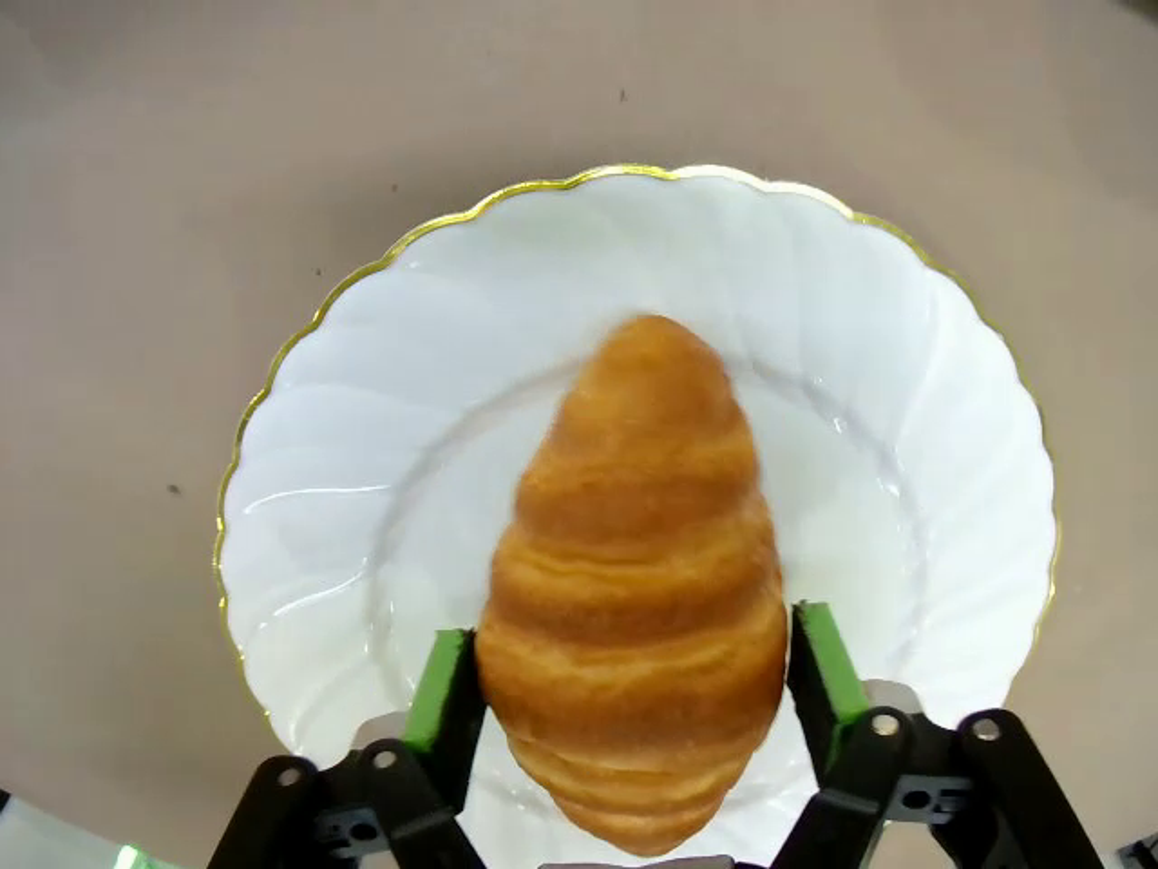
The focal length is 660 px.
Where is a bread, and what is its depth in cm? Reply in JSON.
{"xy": [634, 632], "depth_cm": 11.9}
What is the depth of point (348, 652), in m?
0.160
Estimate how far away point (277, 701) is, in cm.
16.2
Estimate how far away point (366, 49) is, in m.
0.122
